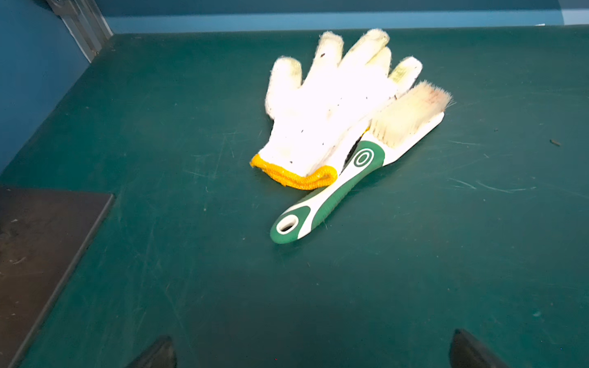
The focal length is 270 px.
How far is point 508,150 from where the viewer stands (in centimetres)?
21.3

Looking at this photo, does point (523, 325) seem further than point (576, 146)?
No

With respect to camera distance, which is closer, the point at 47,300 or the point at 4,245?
the point at 47,300

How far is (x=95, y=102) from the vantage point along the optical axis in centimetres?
28.6

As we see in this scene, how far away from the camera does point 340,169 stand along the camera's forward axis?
7.58 inches

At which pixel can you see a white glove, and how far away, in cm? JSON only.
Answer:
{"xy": [328, 107], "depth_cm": 22.4}

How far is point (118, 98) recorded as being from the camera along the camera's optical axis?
28.8 centimetres

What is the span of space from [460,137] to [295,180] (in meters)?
0.149

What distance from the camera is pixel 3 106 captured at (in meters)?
0.285

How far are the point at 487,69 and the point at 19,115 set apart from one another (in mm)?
483

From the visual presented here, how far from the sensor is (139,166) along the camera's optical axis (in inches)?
9.10

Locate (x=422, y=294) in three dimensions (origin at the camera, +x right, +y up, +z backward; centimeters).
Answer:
(7.6, -6.1, -15.9)

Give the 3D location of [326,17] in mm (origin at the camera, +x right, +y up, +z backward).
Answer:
(43, 203, -350)

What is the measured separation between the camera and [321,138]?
0.206 meters

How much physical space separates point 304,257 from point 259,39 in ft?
0.888

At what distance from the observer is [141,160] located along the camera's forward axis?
0.771 ft

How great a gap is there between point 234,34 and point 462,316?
0.358 metres

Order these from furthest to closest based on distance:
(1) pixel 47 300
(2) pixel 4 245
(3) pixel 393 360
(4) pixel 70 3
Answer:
(4) pixel 70 3, (2) pixel 4 245, (1) pixel 47 300, (3) pixel 393 360
